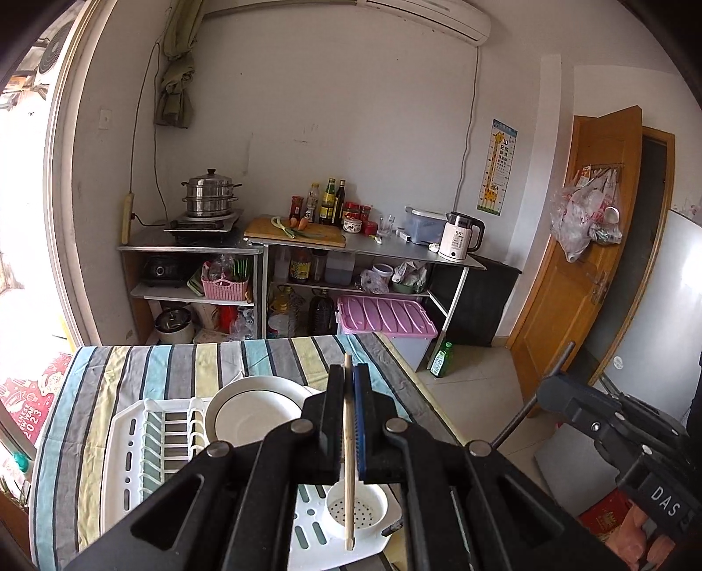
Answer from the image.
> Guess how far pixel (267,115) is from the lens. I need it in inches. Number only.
46.1
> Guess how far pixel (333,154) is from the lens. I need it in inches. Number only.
52.8
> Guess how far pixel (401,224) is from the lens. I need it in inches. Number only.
61.8
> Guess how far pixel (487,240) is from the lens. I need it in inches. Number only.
69.2
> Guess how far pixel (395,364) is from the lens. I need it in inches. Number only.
21.9
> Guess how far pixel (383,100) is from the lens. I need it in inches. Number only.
48.0
